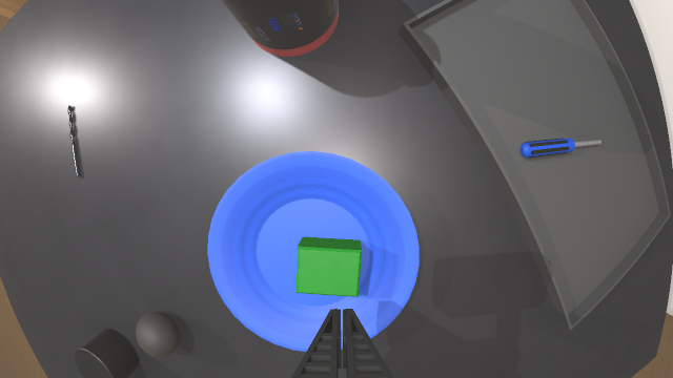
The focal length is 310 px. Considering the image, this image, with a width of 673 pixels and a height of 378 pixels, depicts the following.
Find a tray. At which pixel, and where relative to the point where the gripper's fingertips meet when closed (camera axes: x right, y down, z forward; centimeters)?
[550, 97], offset (16.6, -13.2, 6.9)

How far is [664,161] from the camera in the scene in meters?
0.20

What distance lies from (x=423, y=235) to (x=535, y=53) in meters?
0.17

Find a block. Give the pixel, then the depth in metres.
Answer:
(328,267), 0.184 metres

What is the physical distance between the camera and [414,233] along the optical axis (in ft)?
0.63

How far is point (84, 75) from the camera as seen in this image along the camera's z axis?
8.13 inches

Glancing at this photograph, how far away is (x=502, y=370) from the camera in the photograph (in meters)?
0.22

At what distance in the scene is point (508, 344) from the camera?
0.720ft

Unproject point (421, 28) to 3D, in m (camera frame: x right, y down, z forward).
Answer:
(0.060, -0.114, 0.194)

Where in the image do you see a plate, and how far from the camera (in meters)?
(309, 209), 0.208 meters

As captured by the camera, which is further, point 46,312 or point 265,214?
point 46,312

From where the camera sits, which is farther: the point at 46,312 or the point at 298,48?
the point at 46,312

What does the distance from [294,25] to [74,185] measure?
249 millimetres

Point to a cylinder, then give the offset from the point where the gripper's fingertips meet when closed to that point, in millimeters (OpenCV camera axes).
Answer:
[107, 356], offset (-210, 93, 70)

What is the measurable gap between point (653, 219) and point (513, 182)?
8.15 inches

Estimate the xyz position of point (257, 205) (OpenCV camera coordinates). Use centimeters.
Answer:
(-5.3, 1.1, 20.2)

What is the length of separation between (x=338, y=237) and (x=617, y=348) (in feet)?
1.20

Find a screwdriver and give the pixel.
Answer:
(552, 147)

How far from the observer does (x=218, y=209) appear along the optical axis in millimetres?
194

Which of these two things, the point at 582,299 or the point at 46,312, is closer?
the point at 582,299

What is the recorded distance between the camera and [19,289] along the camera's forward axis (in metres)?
0.23

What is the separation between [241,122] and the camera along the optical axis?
0.21 meters
